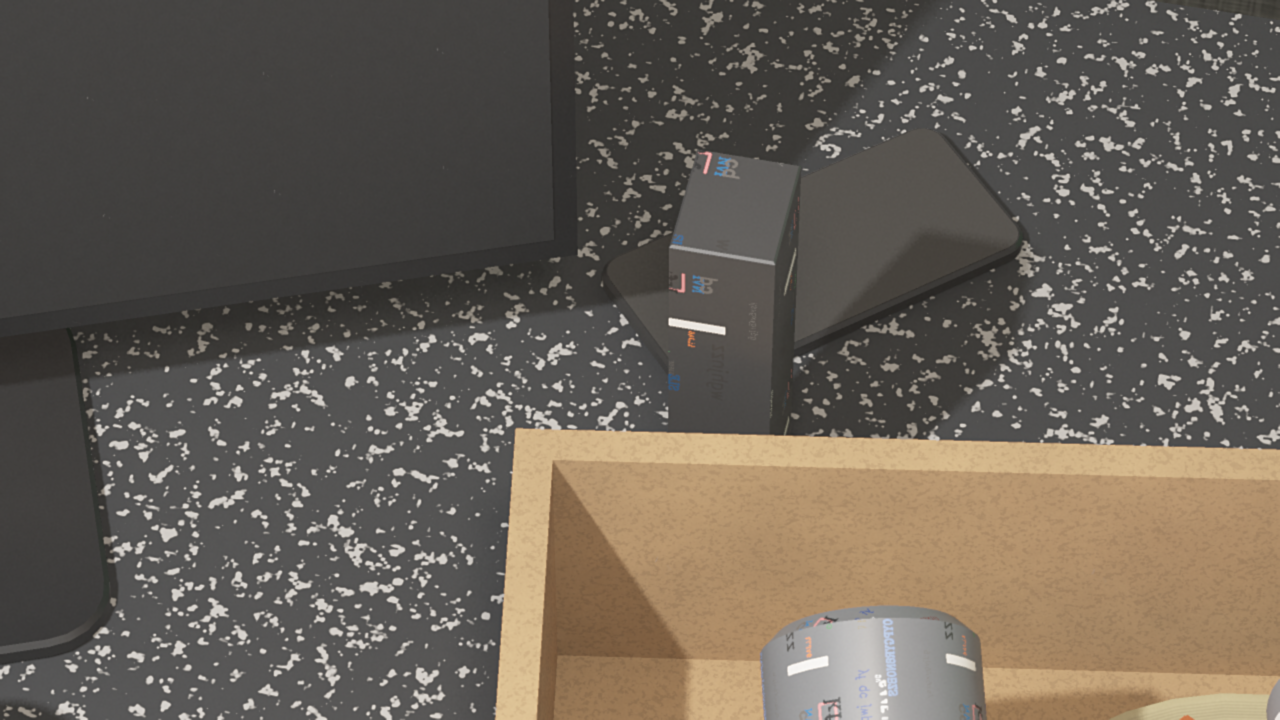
The vector from the box at <734, 298> to the spot at pixel <819, 441> has a length of 0.06 m.
The depth of the spot at pixel <745, 84> is 1.85 m.
Relative to the camera, the box at <734, 298> sits at a depth of 1.55 m.
Along the camera's viewing axis, the spot at pixel <626, 617> is 1.64 m out.
The z-distance from the camera to the spot at pixel <874, 563> is 1.61 m.
The spot at pixel <231, 597> lies at roughly 1.68 m from the camera.
From where the picture was taken, the spot at pixel <55, 620> is about 1.66 m away.
